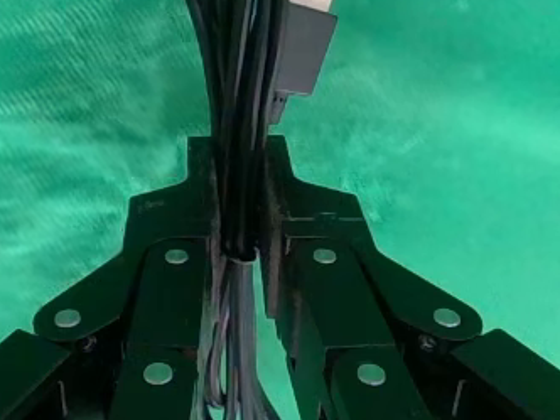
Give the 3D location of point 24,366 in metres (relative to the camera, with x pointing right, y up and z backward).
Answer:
(-0.032, -0.020, -0.090)

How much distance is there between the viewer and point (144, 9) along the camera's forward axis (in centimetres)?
18.0

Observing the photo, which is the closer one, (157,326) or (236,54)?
(157,326)

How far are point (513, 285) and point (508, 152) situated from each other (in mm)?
47

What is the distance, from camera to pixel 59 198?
192 mm

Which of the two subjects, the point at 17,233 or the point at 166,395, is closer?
the point at 166,395

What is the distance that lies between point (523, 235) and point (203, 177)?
137mm

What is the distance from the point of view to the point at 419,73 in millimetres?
209

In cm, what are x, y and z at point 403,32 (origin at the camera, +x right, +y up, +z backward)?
(3.3, 4.9, -20.3)

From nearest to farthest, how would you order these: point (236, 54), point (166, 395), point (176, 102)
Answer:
point (166, 395) → point (236, 54) → point (176, 102)

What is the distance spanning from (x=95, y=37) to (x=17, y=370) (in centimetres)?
11.1

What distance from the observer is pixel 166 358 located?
0.091 meters

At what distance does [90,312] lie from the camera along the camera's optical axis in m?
0.102

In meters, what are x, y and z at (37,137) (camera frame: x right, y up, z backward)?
(-0.063, 0.019, -0.184)

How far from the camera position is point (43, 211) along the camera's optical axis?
19.2cm

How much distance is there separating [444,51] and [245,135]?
90 mm

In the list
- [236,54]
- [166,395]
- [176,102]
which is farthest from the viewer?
[176,102]

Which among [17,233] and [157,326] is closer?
[157,326]

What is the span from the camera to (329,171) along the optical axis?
213 millimetres

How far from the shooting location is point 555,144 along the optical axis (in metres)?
0.232

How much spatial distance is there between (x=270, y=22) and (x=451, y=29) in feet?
0.285

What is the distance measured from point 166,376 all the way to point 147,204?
48mm

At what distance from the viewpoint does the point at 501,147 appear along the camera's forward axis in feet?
0.746
